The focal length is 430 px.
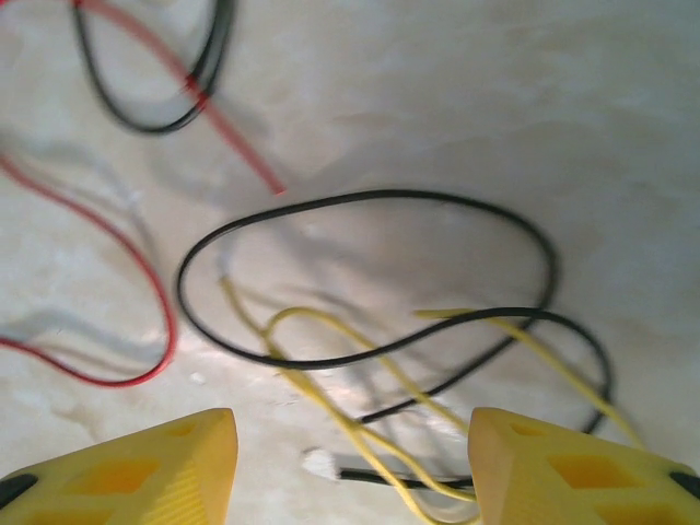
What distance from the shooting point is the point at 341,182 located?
0.541ft

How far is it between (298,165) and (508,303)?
0.10 meters

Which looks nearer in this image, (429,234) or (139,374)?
(429,234)

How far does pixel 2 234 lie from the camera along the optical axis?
0.19 m

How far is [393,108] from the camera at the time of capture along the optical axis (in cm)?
15.9

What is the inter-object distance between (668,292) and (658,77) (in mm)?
76

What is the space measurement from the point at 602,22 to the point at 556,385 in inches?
5.17

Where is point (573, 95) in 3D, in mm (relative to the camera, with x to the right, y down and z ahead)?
(79, -61, 151)

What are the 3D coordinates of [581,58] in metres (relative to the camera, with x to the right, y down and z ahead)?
(0.081, -0.073, 0.149)

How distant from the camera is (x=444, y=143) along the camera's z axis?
15.9cm

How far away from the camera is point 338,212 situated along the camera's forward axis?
0.17 m

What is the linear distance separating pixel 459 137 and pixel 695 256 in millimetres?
94

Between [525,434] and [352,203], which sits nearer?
[525,434]

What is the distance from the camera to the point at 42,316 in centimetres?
18.9

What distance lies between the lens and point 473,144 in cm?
15.7

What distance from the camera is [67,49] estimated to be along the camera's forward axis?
0.566 feet

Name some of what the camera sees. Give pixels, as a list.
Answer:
- black cable (372, 199)
